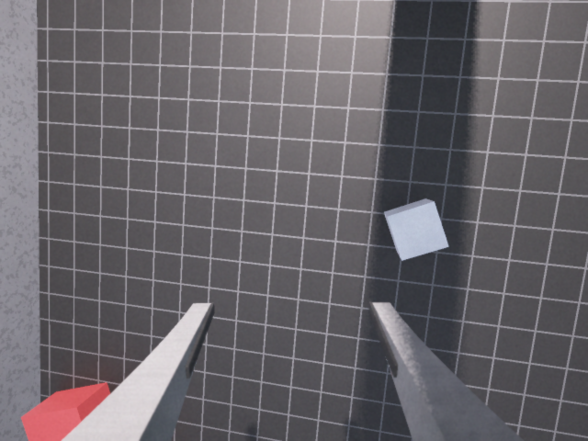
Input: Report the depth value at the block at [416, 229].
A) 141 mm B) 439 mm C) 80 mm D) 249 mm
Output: D
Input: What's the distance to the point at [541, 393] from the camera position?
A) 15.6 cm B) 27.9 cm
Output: B
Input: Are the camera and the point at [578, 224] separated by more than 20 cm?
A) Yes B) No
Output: A
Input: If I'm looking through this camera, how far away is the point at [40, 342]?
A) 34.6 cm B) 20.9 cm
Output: A
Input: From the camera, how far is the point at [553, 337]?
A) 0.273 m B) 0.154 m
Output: A
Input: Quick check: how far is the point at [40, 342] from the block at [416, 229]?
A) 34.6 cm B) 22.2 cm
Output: A
